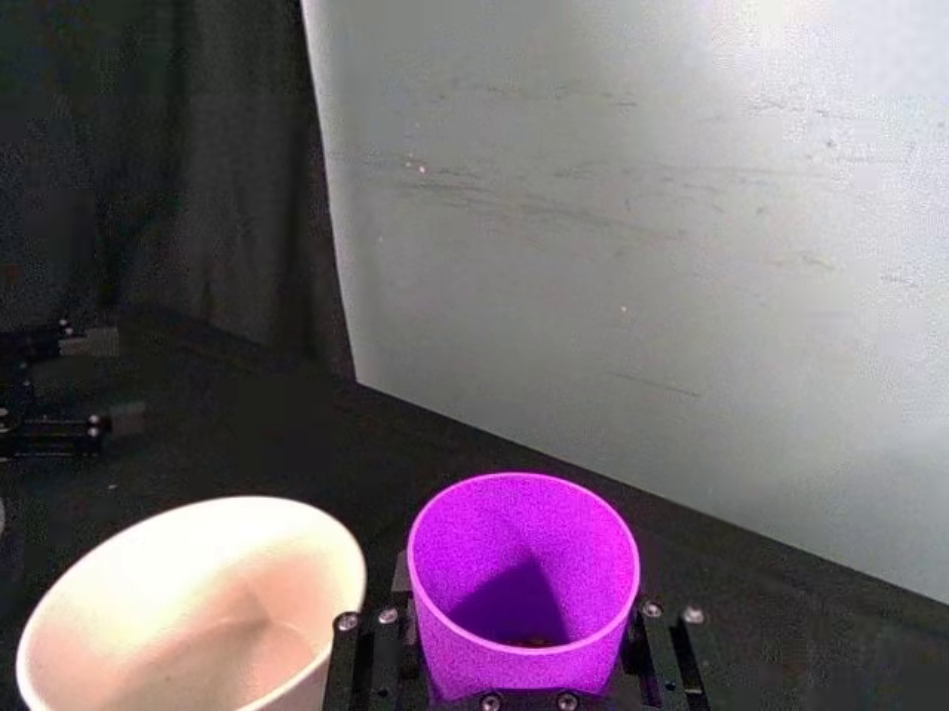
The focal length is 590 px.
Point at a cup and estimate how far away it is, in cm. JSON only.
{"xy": [202, 608], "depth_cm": 30.7}
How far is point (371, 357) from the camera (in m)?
1.03
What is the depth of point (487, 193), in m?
0.79
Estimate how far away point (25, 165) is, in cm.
72.3
